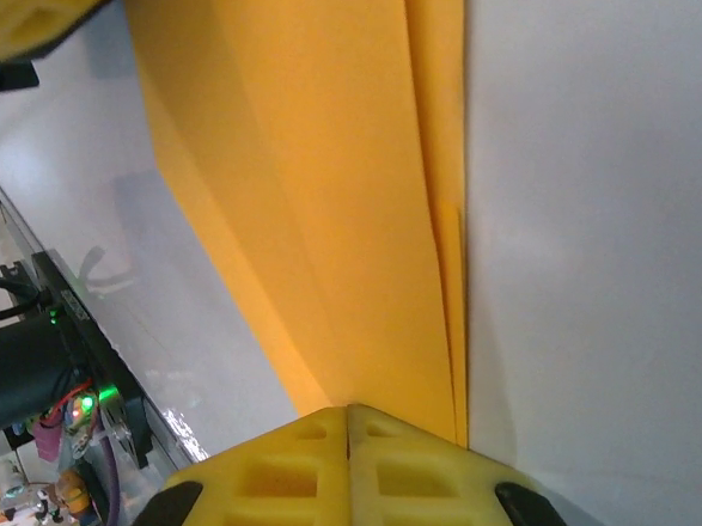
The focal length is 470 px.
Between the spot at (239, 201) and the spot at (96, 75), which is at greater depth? The spot at (96, 75)
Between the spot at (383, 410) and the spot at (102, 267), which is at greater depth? The spot at (102, 267)
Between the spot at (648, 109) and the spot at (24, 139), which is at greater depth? The spot at (24, 139)
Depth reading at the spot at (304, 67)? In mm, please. 73 mm
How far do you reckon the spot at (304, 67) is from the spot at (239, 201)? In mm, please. 38 mm
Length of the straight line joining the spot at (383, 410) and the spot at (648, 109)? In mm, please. 64 mm
